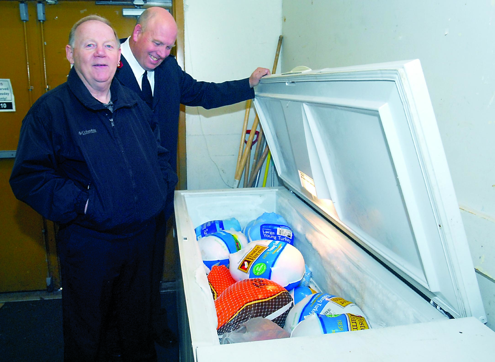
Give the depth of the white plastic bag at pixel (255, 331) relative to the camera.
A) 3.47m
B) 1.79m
B) 1.79m
